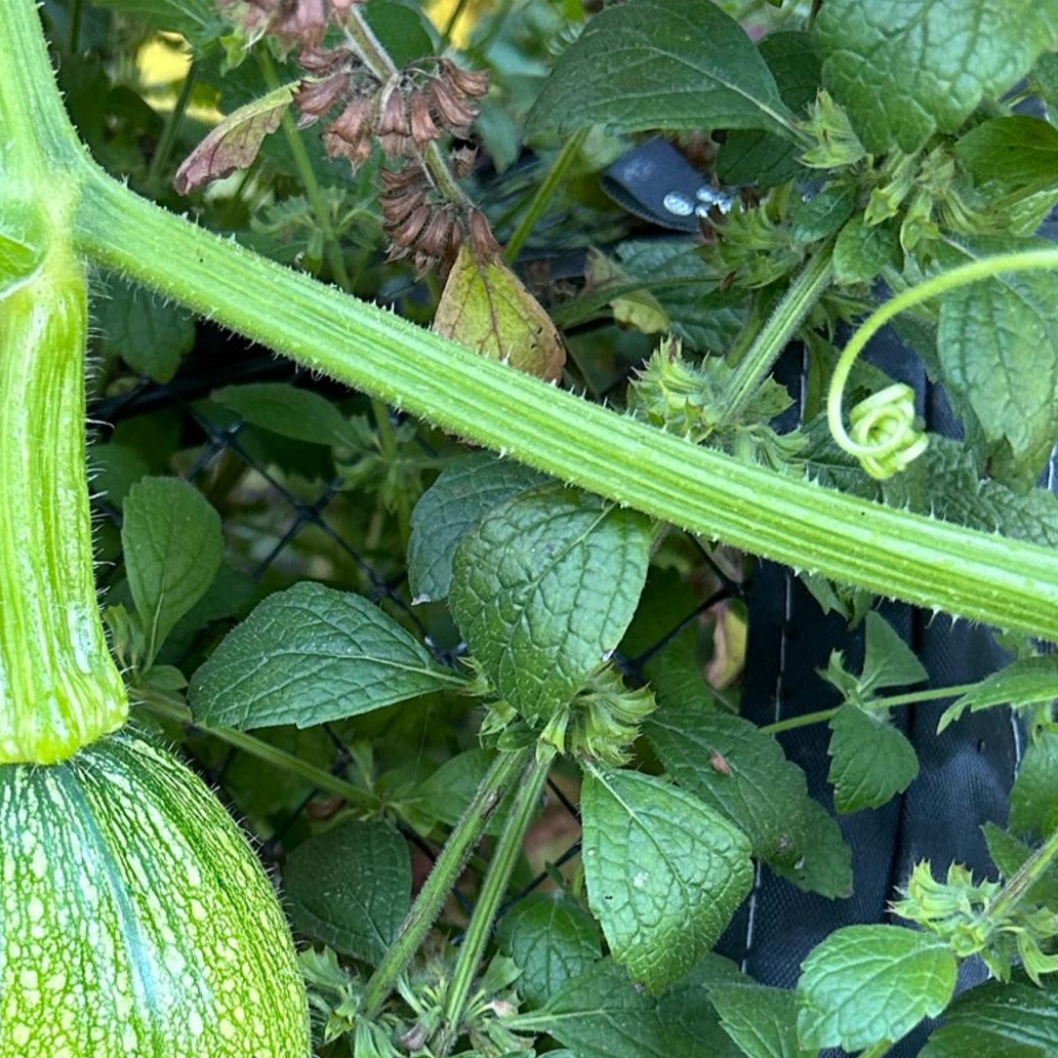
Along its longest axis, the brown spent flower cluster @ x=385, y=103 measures 1.1 inches.
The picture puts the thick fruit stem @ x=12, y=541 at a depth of 19.1 inches.
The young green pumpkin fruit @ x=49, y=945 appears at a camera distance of 19.2 inches.
